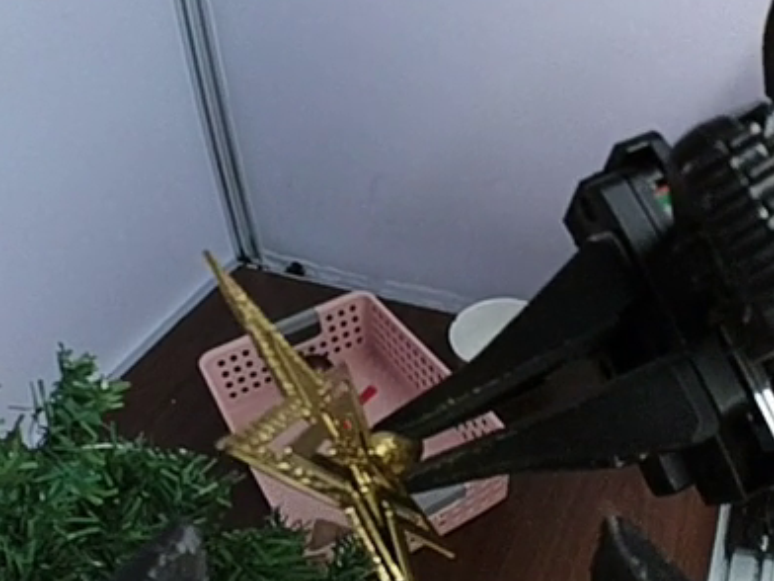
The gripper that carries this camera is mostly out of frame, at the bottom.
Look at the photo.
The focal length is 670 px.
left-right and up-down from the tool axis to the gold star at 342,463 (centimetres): left: 1.3 and down: 2.3
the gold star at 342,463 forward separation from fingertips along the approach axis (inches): 1.7
